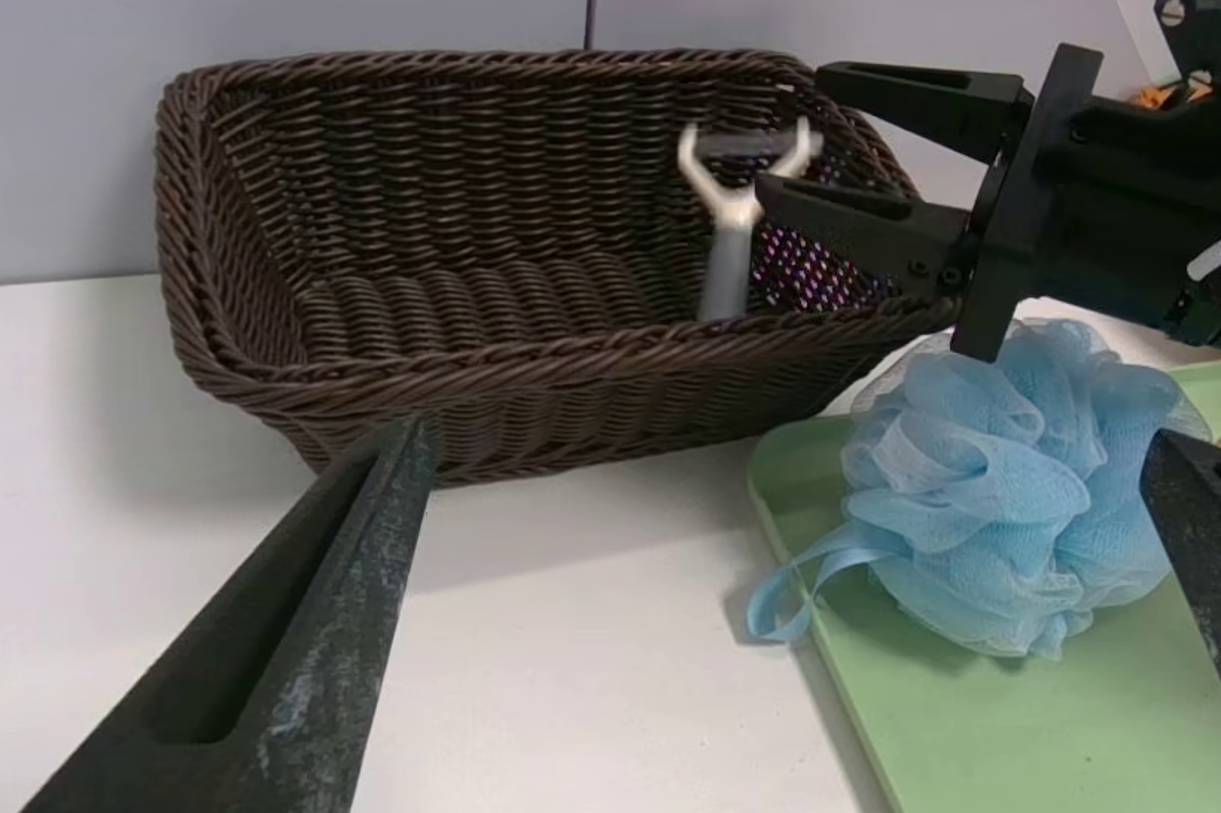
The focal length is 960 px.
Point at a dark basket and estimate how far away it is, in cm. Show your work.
Position in the image: (437, 228)
Endpoints: (551, 53), (559, 469)
Size in pixels = √((559 − 551)² + (469 − 53)²) = 416 px
Physical size ≈ 19.1 cm
Distance from the camera = focal length × physical size / size in pixels = 960 × 19.1 / 416 = 44.1 cm
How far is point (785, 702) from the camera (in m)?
0.362
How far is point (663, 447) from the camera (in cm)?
42.7
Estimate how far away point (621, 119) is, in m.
0.464
